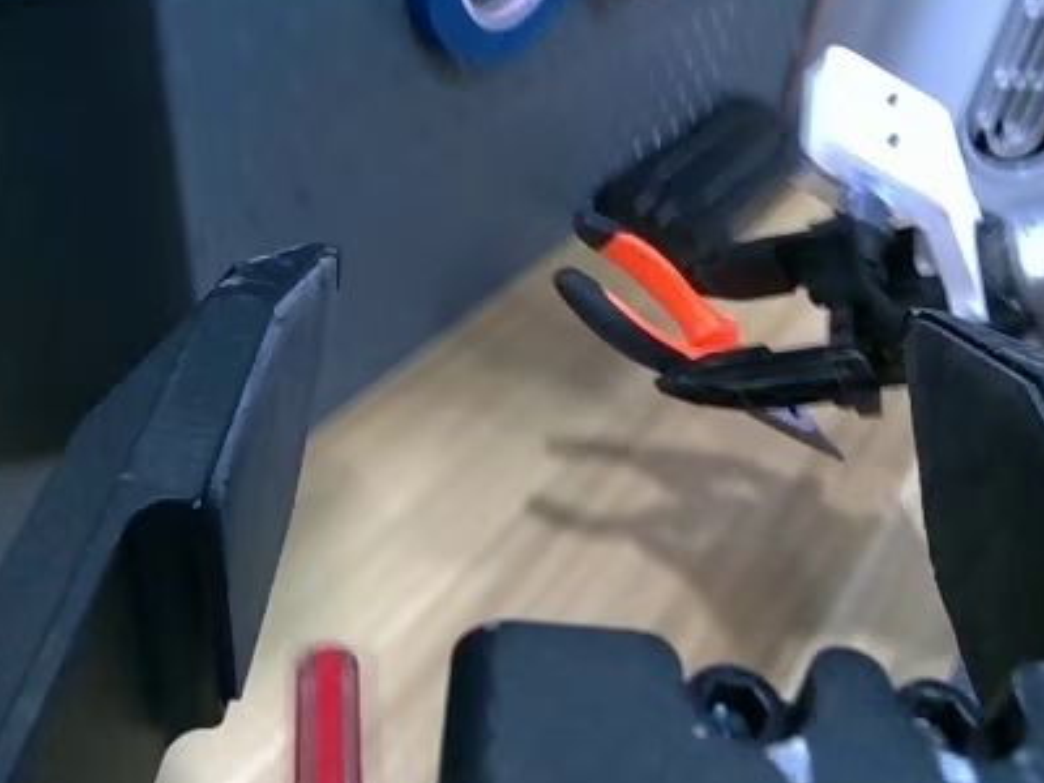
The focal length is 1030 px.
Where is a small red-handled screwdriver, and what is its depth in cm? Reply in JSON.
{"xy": [324, 677], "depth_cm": 38.7}
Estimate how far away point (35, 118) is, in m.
0.17
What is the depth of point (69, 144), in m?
0.18
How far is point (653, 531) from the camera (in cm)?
45.6
